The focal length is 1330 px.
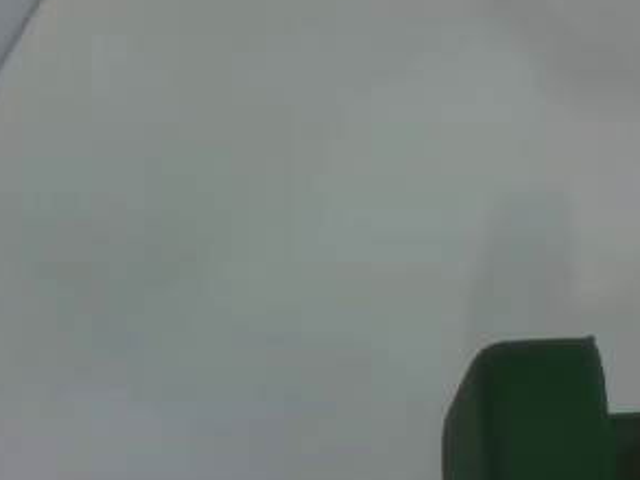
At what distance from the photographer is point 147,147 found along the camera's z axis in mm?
396

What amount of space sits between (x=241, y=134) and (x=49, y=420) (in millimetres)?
100

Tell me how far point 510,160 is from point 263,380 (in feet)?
0.292

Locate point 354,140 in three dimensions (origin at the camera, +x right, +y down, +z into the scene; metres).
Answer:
(0.010, -0.028, 0.378)

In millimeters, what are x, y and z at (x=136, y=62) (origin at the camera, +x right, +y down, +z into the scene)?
(-57, -55, 409)

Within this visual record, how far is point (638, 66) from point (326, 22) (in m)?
0.090

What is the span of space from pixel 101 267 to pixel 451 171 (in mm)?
104

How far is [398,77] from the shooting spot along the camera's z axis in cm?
38.2

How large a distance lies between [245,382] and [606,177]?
109 millimetres

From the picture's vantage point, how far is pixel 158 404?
363 mm

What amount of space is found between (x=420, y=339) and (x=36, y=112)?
0.478 ft

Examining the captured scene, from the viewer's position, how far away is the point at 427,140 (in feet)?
1.221

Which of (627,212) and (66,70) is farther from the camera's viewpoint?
(66,70)

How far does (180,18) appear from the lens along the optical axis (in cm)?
41.1

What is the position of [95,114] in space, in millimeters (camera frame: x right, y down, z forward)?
(-69, -39, 406)

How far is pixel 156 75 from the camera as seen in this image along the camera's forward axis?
40.5 centimetres

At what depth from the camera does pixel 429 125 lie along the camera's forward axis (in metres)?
0.374

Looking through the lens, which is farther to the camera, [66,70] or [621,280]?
[66,70]

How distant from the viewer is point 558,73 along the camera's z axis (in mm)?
370

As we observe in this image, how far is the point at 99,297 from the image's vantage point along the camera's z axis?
381 millimetres
